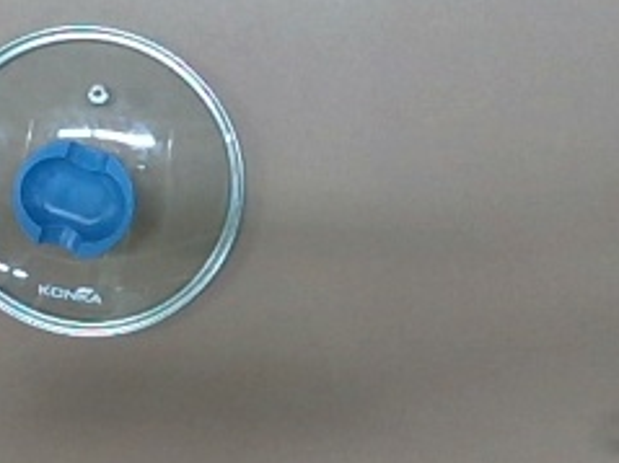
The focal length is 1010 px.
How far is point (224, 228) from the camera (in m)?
0.559
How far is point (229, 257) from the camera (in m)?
0.565
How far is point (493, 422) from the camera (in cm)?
59.0
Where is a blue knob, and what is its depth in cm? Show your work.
Pixel: (76, 197)
Opposite edges: (15, 177), (133, 218)
Apparent size = sqrt((133 - 15)**2 + (218 - 177)**2) = 125 px
True size ~ 6.3 cm
Distance = focal length * true size / apparent size = 1010 * 6.3 / 125 = 50.9 cm
